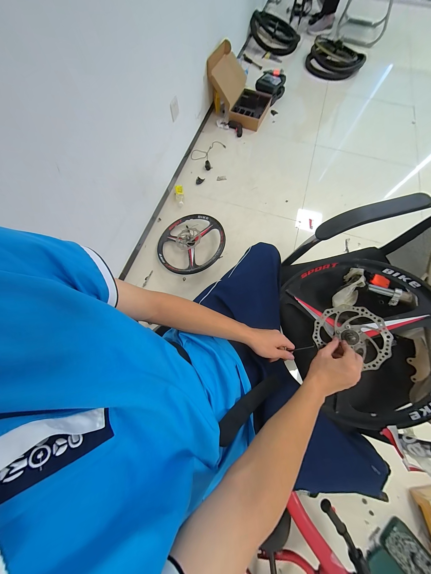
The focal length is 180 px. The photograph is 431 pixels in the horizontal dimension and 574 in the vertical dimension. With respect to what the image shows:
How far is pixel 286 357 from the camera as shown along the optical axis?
45.5 cm

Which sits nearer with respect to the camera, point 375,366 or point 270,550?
point 375,366

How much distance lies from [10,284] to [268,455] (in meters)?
0.379

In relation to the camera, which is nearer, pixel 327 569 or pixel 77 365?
pixel 77 365

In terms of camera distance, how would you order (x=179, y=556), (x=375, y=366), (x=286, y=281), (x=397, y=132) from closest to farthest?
(x=179, y=556)
(x=375, y=366)
(x=286, y=281)
(x=397, y=132)

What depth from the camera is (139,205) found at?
3.391 ft

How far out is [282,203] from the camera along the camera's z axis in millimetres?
1297

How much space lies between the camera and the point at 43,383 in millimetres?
160

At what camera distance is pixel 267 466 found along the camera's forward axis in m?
0.257

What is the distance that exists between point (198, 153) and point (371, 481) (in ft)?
6.149

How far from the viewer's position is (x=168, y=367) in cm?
29.1

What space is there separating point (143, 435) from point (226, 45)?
95.66 inches

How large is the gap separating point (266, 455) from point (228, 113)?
2.157 meters

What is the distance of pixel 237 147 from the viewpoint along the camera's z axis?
1480 millimetres

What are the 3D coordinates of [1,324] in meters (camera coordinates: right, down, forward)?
(-0.182, 0.032, 0.156)

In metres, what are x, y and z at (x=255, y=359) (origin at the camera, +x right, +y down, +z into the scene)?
(0.102, 0.187, 0.468)

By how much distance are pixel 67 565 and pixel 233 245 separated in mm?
1179

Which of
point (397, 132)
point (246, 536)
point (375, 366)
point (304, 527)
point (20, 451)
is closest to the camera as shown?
point (20, 451)

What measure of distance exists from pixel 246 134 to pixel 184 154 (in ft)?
1.937

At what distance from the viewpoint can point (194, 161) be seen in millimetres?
1418

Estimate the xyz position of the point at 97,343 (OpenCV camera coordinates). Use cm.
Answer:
(-13.9, 6.7, 21.7)

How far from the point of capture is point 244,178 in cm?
137.0
